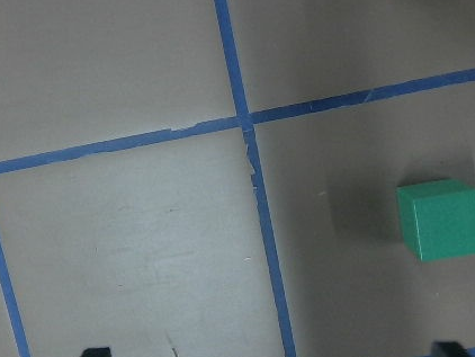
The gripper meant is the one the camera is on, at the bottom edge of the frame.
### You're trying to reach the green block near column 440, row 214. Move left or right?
right

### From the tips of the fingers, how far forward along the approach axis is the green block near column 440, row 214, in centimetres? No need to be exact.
approx. 23 cm

